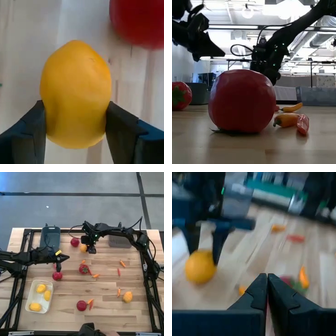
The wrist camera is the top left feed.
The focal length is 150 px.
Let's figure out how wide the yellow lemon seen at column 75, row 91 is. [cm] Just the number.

4.5

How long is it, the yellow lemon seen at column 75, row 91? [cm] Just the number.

7.3

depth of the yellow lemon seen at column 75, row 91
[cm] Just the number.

8.7

